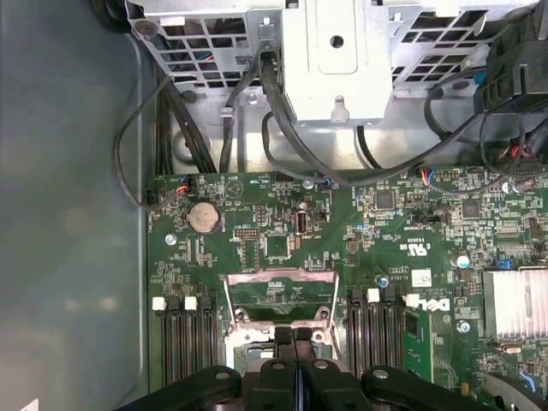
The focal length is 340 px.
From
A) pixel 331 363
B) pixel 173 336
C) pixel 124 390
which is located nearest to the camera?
pixel 331 363

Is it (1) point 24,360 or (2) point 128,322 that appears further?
(2) point 128,322

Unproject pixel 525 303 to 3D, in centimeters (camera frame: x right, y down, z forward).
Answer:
(16.1, 6.0, 21.3)

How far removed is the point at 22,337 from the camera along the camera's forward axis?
11.9 centimetres

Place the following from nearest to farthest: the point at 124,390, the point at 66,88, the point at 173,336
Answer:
the point at 66,88, the point at 124,390, the point at 173,336

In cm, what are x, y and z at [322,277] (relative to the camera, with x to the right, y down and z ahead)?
(3.4, 4.6, 22.8)

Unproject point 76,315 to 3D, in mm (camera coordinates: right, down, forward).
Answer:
(-89, 48, 153)

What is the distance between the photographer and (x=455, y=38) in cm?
18.5

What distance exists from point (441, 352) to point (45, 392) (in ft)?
0.730

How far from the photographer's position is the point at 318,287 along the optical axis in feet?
0.746

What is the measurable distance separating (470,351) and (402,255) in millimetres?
77

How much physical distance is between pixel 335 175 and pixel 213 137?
0.101m

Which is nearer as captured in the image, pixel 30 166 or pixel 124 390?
pixel 30 166

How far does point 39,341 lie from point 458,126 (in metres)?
0.277

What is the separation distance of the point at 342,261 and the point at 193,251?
101mm

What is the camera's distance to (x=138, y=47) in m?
0.227

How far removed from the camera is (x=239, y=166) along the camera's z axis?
0.248m

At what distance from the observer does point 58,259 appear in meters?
0.140

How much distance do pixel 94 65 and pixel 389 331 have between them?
233mm

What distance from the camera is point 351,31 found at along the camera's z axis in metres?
0.153

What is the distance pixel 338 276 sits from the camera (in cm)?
22.7

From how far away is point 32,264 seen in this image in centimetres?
12.4

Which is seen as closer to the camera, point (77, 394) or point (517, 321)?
point (77, 394)
